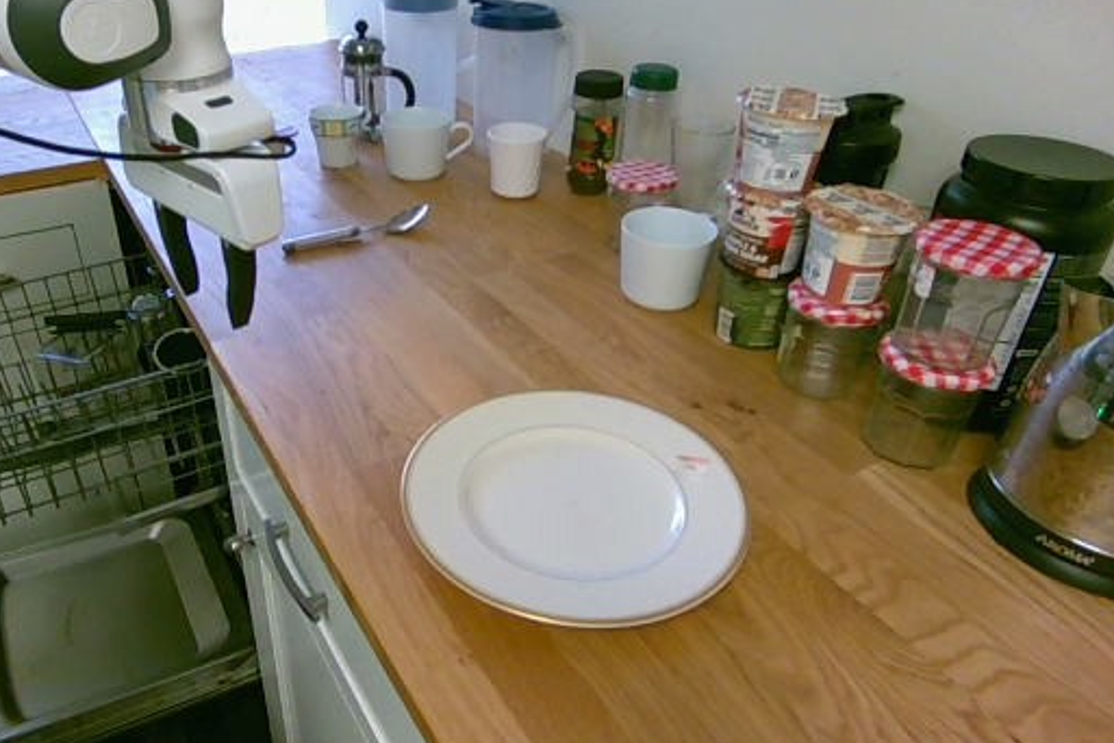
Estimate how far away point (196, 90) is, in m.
0.63
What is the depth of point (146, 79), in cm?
62.6
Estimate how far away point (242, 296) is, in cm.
72.7
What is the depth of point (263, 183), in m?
0.64
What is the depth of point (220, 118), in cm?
61.9
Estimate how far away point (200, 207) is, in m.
0.69
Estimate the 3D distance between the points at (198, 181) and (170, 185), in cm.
5.4
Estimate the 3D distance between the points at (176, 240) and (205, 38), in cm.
20.5
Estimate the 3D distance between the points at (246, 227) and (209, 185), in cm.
5.2
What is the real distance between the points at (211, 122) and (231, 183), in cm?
4.6
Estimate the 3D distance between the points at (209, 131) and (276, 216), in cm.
8.4
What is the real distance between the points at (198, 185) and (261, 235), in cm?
7.2
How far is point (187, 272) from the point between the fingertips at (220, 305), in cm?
4.7
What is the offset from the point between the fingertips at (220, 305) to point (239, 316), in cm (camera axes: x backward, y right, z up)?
4.0, 2.8, -1.2
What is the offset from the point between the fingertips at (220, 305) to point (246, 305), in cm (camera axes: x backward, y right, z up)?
4.1, 3.4, -0.2
